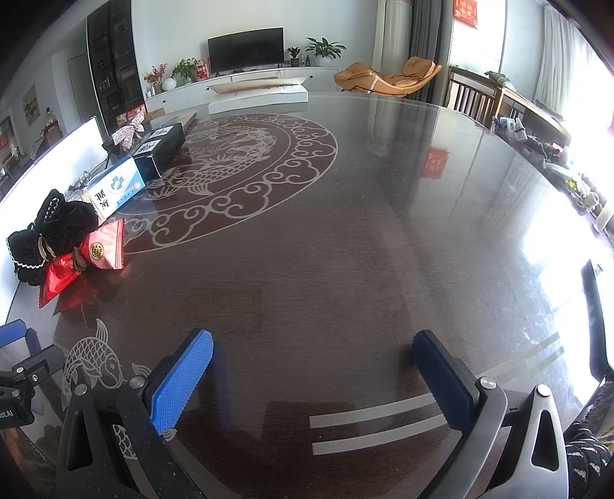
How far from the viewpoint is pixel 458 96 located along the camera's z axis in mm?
1502

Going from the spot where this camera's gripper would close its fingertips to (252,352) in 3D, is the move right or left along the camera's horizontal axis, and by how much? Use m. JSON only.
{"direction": "left", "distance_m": 0.031}

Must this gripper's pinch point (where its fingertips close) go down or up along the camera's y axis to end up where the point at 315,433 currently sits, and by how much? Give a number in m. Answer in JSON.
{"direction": "down", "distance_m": 0.040}

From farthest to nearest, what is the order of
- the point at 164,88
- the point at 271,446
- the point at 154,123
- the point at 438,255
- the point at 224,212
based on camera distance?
the point at 164,88 → the point at 154,123 → the point at 224,212 → the point at 438,255 → the point at 271,446

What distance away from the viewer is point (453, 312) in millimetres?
123

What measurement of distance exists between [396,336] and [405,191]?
0.14 metres

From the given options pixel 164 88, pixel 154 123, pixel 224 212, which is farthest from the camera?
pixel 164 88

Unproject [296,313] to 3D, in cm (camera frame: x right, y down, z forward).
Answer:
(-0.8, 2.7, 12.6)

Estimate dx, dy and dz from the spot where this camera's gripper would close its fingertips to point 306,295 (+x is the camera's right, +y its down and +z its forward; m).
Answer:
(-0.004, -0.019, 0.003)

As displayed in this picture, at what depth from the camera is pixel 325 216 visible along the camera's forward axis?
0.17m

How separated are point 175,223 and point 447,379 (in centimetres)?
20.9

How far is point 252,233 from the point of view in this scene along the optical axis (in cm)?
16.3

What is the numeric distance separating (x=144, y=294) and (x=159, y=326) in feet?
0.10

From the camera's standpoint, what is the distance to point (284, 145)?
25.7 cm

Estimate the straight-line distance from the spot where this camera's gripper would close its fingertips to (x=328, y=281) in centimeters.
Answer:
2.9

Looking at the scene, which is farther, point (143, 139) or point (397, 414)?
point (143, 139)

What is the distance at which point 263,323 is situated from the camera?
0.401 ft

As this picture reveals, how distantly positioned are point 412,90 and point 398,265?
2230 millimetres

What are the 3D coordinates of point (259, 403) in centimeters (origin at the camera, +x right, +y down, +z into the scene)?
(-2.4, 6.6, 9.6)

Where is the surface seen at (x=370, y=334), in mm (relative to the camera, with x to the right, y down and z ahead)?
(32, 37, 117)

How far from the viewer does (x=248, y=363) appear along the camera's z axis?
0.354ft

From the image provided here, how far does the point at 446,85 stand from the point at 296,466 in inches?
106.55

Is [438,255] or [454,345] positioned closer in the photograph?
[454,345]

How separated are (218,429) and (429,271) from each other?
0.505 ft

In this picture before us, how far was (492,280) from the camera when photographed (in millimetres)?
137

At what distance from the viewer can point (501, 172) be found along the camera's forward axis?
0.836ft

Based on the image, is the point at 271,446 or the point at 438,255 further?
the point at 438,255
